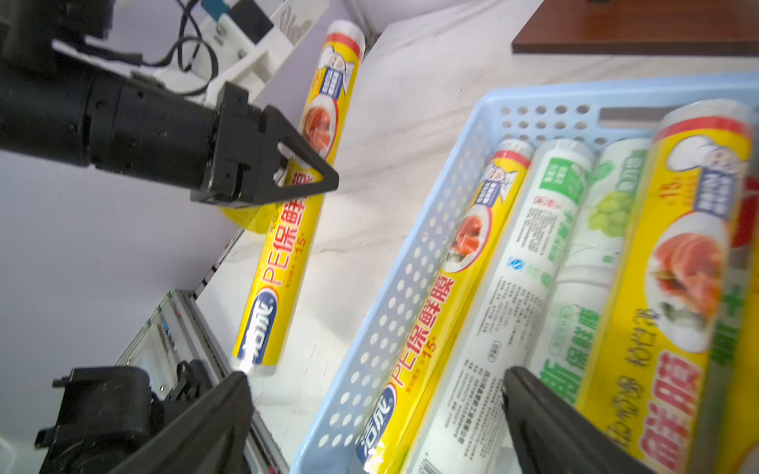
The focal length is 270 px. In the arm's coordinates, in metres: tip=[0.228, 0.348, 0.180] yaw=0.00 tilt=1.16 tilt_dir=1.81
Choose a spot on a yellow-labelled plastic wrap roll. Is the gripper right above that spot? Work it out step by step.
Yellow-labelled plastic wrap roll: at (270, 308)
Going straight down, the gripper lands at: (459, 411)
Gap right in the image ≈ -0.121 m
Gap up in the image ≈ 0.064 m
Image right, in the arm's axes = (cos(yaw), sin(yaw)) = (cos(0.00), sin(0.00)) = (1.000, 0.000)
Image up, in the arm's axes = (-sin(yaw), cos(yaw)) = (0.000, 1.000)
Move = gap right × image right + gap up × image up = -0.121 × (1.000, 0.000) + 0.064 × (0.000, 1.000) = (-0.121, 0.064) m
Target = tip + move = (0.228, 0.348) + (-0.121, 0.064) = (0.107, 0.412) m
Distance to move = √((-0.121)² + 0.064²) = 0.137 m
Lined up (within 0.02 m)? 0.137 ≥ 0.02, so no
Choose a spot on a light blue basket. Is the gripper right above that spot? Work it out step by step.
Light blue basket: at (533, 114)
Going straight down, the gripper lands at: (459, 411)
Gap right in the image ≈ 0.111 m
Gap up in the image ≈ 0.207 m
Image right, in the arm's axes = (cos(yaw), sin(yaw)) = (cos(0.00), sin(0.00)) = (1.000, 0.000)
Image up, in the arm's axes = (-sin(yaw), cos(yaw)) = (0.000, 1.000)
Move = gap right × image right + gap up × image up = 0.111 × (1.000, 0.000) + 0.207 × (0.000, 1.000) = (0.111, 0.207) m
Target = tip + move = (0.228, 0.348) + (0.111, 0.207) = (0.339, 0.555) m
Distance to move = √(0.111² + 0.207²) = 0.235 m
Lined up (within 0.02 m)? 0.235 ≥ 0.02, so no
